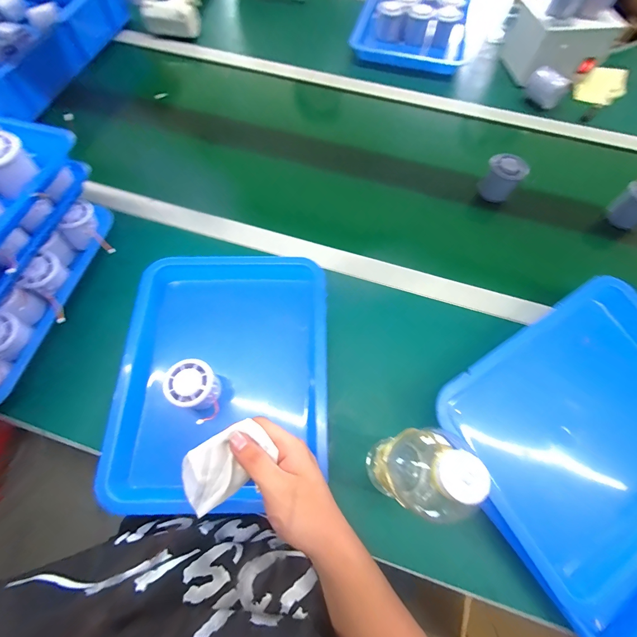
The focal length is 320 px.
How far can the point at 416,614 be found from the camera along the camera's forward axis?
90.2cm

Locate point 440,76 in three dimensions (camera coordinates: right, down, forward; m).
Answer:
(0.282, -0.559, 0.748)

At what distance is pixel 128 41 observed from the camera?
759 mm

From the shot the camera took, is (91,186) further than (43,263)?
Yes

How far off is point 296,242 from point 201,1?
0.71 meters

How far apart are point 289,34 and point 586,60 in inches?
27.82

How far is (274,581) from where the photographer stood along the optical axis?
33.1 centimetres

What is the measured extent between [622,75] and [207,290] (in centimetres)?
94.6

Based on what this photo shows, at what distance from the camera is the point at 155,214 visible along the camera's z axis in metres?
0.59

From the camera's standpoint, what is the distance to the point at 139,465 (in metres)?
0.41

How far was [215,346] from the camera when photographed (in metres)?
0.50

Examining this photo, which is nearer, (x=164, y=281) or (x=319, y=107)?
(x=164, y=281)

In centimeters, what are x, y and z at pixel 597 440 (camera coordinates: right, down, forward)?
(33.9, 14.8, 39.4)

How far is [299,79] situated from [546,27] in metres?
0.48

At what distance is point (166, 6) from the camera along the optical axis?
0.69 meters

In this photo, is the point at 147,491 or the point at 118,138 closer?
the point at 147,491

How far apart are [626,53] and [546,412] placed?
89.4 centimetres

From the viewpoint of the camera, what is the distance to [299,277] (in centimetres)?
50.3

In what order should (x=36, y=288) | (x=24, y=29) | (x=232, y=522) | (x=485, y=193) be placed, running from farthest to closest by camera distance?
(x=24, y=29) > (x=485, y=193) > (x=36, y=288) > (x=232, y=522)

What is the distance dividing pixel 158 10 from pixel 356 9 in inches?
18.90

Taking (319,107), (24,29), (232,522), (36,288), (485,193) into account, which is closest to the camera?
(232,522)

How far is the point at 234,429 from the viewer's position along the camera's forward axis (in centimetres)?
31.2

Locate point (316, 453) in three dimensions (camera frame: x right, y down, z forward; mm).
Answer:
(-2, 162, 389)
